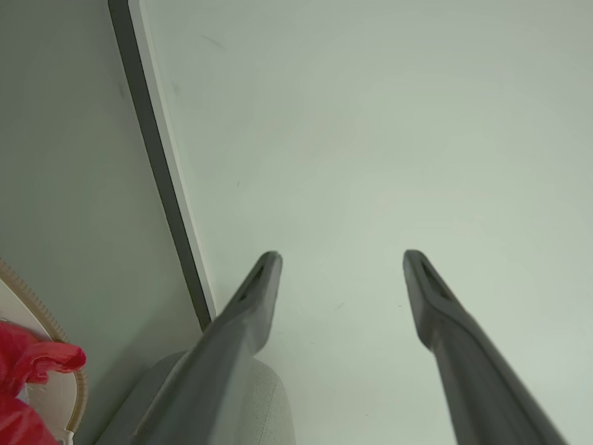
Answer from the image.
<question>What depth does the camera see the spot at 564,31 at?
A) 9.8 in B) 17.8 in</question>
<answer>B</answer>
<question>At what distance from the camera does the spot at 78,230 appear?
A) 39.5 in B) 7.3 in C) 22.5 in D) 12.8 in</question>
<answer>C</answer>
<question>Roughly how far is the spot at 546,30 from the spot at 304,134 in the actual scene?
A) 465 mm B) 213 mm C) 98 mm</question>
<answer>A</answer>
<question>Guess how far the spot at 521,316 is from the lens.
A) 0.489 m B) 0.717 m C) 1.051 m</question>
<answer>B</answer>
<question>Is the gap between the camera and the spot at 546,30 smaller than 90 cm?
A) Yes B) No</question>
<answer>A</answer>
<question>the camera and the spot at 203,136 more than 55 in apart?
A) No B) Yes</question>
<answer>A</answer>
